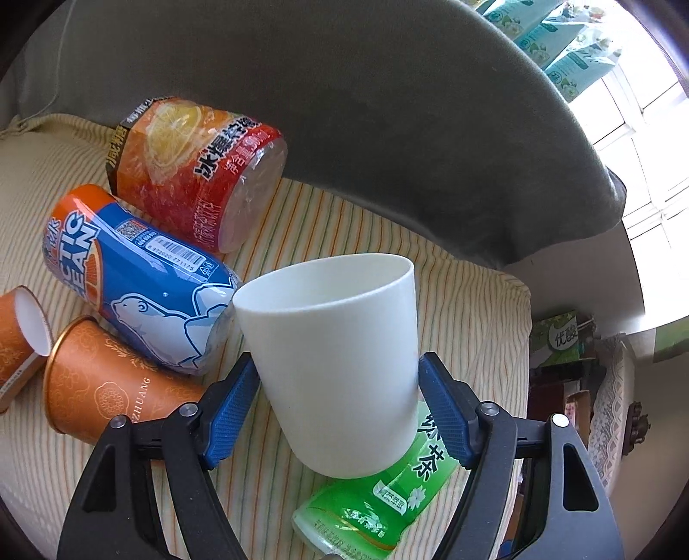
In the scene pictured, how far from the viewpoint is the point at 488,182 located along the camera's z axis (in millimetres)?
212

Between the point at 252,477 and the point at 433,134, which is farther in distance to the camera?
the point at 433,134

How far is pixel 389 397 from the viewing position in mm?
90

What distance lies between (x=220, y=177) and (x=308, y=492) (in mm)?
193

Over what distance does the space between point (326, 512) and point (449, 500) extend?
0.150 metres

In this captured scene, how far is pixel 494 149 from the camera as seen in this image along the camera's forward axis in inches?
6.98

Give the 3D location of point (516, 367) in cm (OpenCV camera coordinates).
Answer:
(19.9, 9.1, 24.0)

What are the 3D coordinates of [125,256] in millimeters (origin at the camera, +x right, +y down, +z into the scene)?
(-96, -13, 90)

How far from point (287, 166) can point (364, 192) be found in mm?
79

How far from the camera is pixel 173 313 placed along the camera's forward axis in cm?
9.3

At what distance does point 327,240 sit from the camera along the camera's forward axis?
20.3 cm

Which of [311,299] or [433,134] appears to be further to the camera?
[433,134]

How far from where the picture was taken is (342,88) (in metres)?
0.154

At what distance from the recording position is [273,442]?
144 millimetres

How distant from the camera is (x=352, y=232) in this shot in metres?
0.212

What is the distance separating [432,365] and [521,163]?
20.7 cm

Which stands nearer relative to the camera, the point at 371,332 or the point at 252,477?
the point at 371,332
